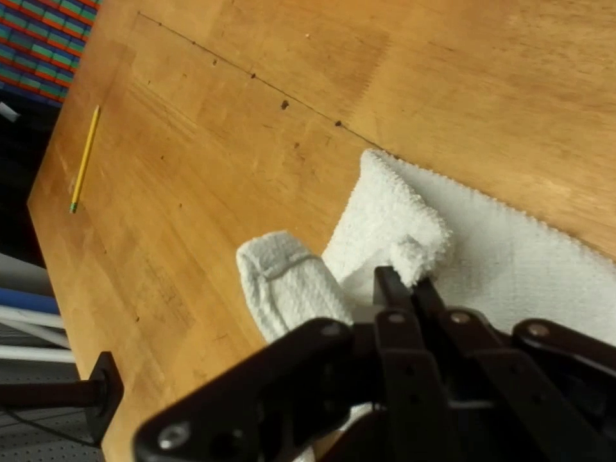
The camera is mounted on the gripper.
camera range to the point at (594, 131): 23.4 cm
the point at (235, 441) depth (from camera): 8.7 cm
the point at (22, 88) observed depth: 118.1 cm
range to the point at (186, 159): 53.7 cm
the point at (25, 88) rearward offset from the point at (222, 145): 69.8 cm
